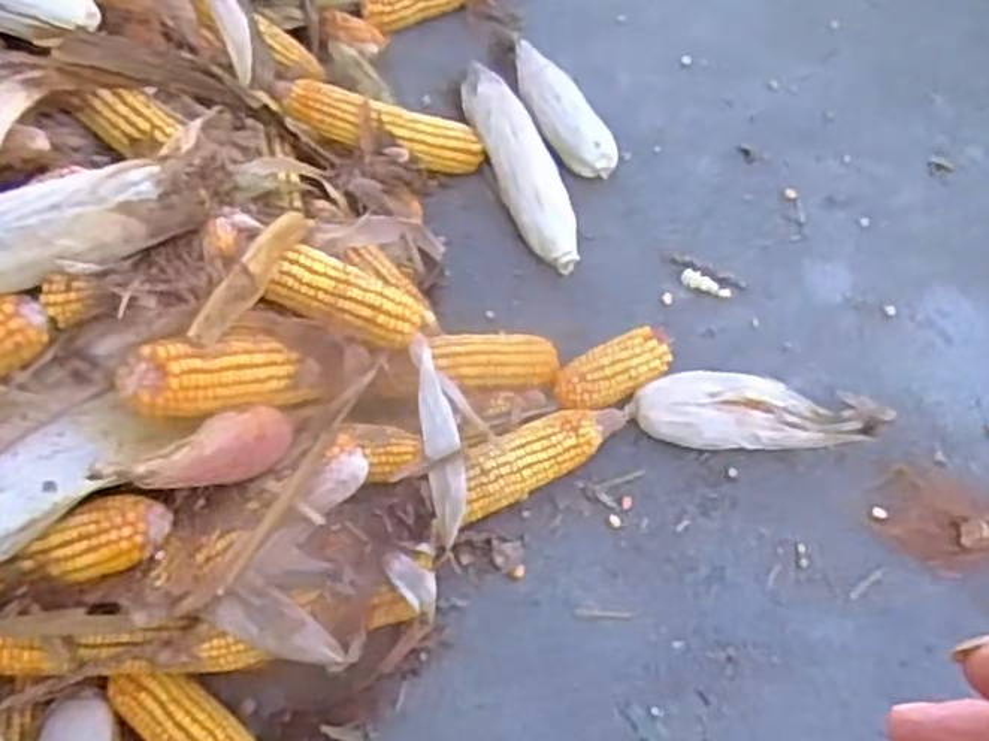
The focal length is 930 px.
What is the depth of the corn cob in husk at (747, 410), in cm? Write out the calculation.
Edges: (630, 412), (895, 412)
True span ≈ 21.6 cm
Span in pixels = 895 - 630 = 265 px
Depth = focal length · true span / span in pixels = 930 · 21.6 / 265 = 75.8 cm
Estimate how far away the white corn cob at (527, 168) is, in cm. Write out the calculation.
Edges: (476, 61), (568, 274)
True span ≈ 22.5 cm
Span in pixels = √((568 - 476)² + (274 - 61)²) = 232 px
Depth = focal length · true span / span in pixels = 930 · 22.5 / 232 = 90.2 cm
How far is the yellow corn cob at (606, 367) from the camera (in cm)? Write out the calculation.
Edges: (556, 400), (669, 343)
True span ≈ 10.7 cm
Span in pixels = √((669 - 556)² + (400 - 343)²) = 127 px
Depth = focal length · true span / span in pixels = 930 · 10.7 / 127 = 78.4 cm
